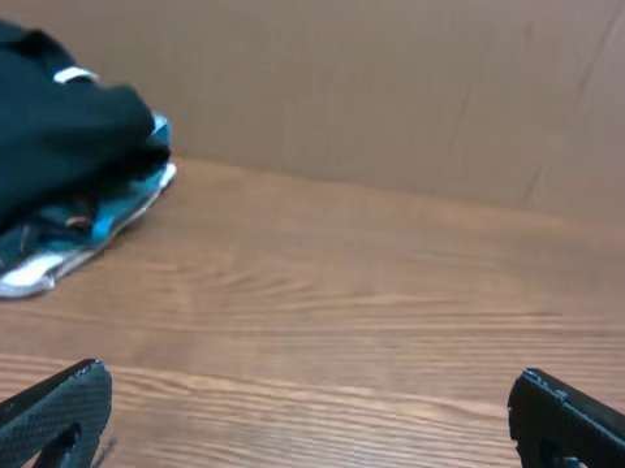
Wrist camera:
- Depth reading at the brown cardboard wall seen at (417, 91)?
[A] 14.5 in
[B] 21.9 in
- [B] 21.9 in
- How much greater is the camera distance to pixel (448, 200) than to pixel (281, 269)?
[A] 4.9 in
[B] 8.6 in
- [B] 8.6 in
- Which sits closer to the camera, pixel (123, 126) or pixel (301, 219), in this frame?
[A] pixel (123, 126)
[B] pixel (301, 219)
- [A] pixel (123, 126)
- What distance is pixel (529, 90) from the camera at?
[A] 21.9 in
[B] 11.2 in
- [A] 21.9 in
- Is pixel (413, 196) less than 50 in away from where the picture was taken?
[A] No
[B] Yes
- [B] Yes
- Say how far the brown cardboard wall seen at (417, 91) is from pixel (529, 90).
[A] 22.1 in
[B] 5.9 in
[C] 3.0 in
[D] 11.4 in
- [B] 5.9 in
